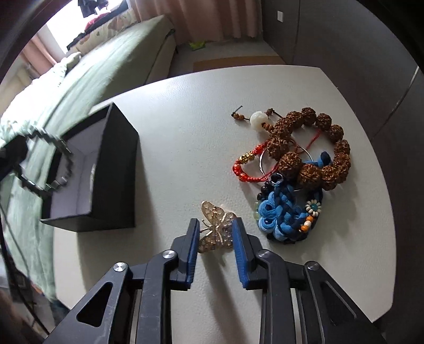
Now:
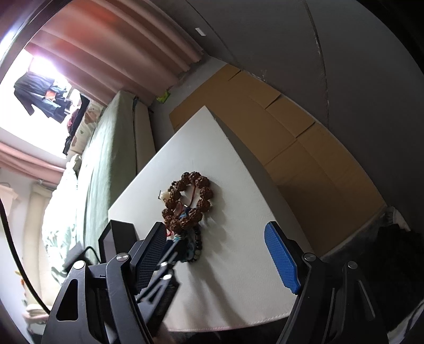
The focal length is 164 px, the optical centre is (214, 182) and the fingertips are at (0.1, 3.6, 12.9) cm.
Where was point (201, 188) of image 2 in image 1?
[339, 140]
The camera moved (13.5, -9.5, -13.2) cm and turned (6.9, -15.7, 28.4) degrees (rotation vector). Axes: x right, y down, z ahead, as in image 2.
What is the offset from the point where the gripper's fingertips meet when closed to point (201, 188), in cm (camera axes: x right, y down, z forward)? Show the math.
Same point in image 1: (339, 140)
Lens distortion: too large to triangulate
Estimated depth ≈ 22.7 cm
Right of the camera = (x − centre x) × depth / focal length = (201 − 214) × 22.7 / 164 = -1.8 cm
Down from the camera = (y − centre y) × depth / focal length = (188 − 182) × 22.7 / 164 = 0.8 cm
From the fingertips = (right, down, depth) − fingertips = (-1.8, 0.8, 22.7) − (0.1, 3.6, 12.9) = (-1.9, -2.8, 9.8) cm
Between the fingers? no
